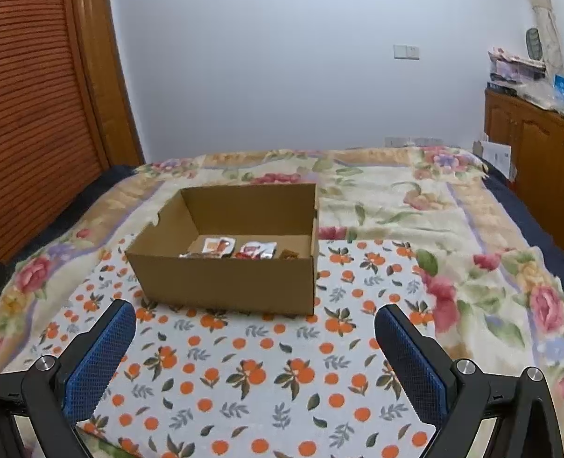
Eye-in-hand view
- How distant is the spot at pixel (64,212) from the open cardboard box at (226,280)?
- About 72.9cm.
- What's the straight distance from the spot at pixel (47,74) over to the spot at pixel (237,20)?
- About 126.2cm.
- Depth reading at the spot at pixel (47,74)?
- About 64.6cm.
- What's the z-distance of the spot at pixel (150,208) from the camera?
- About 85.0cm.
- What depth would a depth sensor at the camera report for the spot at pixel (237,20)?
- About 146.2cm.
